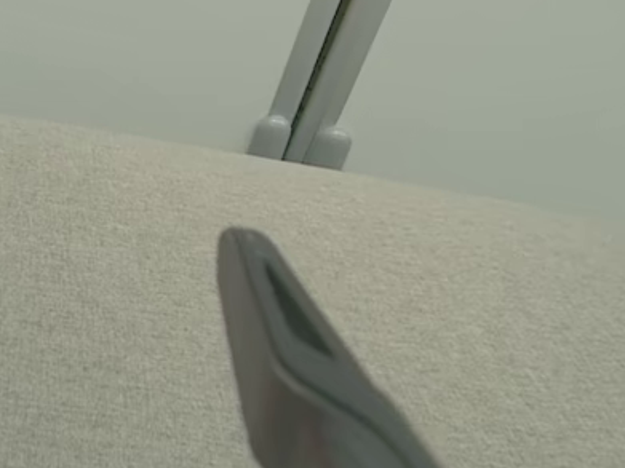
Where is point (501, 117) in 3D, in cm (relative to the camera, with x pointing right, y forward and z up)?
(19.6, 96.3, 12.9)

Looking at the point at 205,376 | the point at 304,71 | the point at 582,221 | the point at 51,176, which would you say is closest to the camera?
the point at 205,376

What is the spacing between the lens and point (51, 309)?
0.301 m

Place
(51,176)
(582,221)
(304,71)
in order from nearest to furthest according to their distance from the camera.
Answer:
(51,176)
(582,221)
(304,71)

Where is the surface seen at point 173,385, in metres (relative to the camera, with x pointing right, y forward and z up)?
(-0.050, 0.295, -0.057)

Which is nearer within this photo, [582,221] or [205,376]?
[205,376]

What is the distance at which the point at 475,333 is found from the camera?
1.321 feet

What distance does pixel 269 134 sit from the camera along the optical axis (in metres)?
0.895

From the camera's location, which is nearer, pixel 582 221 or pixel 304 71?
pixel 582 221

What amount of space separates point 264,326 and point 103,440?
0.626 feet

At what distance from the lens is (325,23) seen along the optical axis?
0.848 m

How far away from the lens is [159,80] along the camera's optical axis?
32.46 inches

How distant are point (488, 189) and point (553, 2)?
8.63 inches

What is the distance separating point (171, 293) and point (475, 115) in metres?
0.672

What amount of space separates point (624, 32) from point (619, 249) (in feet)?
1.475

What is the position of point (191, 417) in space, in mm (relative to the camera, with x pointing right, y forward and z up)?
(-42, 285, -67)

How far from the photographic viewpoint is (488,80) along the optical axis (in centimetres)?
93.3

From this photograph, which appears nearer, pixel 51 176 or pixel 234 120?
pixel 51 176

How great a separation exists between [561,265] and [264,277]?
1.413 feet

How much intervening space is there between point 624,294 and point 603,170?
57.3 cm

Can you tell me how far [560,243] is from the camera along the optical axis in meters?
0.541

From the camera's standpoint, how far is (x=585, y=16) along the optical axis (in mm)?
919

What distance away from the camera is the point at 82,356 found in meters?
0.288
